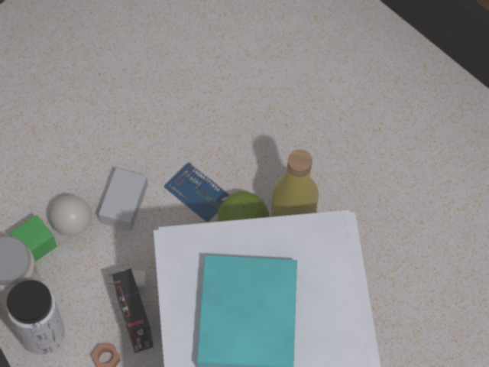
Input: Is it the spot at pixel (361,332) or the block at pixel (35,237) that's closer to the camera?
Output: I'd say the spot at pixel (361,332).
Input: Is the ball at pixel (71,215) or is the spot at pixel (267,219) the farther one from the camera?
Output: The ball at pixel (71,215) is the more distant one.
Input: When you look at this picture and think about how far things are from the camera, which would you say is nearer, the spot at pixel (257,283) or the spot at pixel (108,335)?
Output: That's the spot at pixel (257,283).
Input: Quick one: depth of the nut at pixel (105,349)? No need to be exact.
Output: Close to 5 ft.
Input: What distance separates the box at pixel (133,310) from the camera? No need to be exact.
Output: Roughly 5 ft from the viewpoint.
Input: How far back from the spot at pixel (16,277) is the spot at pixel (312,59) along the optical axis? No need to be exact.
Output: About 1 ft further away.
